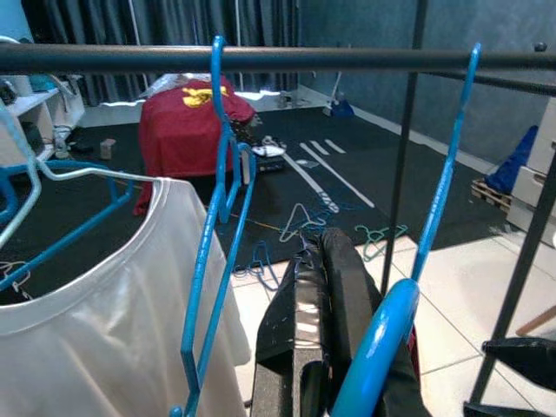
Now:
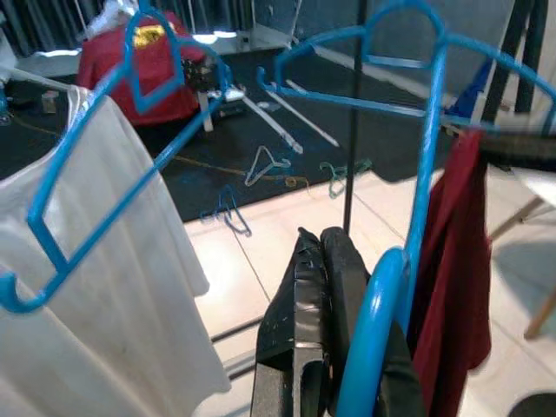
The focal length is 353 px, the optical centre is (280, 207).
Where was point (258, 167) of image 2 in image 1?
[293, 224]
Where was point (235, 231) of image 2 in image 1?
[267, 289]
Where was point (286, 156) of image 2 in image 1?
[321, 215]
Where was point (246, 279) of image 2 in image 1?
hidden
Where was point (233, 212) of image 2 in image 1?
[266, 268]
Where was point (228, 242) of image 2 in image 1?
[259, 300]
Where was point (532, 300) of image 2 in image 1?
out of view
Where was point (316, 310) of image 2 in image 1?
on the gripper
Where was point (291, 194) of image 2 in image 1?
hidden
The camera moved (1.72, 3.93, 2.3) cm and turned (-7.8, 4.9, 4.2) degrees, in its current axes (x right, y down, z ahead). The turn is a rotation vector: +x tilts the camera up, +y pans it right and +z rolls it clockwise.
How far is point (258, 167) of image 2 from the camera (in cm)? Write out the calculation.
Match in image 1: (293, 224)
Lens distortion: small
Corrected for the turn = (293, 224) rotated by (7.8, -4.9, -4.2) degrees = (262, 176)
Parallax in y = 176 - 167 = 9 px, too small to triangulate
Depth: about 158.2 cm
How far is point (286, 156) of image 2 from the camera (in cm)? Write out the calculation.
Match in image 1: (321, 215)
Lens distortion: small
Corrected for the turn = (321, 215) rotated by (7.8, -4.9, -4.2) degrees = (289, 165)
Parallax in y = 165 - 156 = 9 px, too small to triangulate
Depth: about 164.6 cm
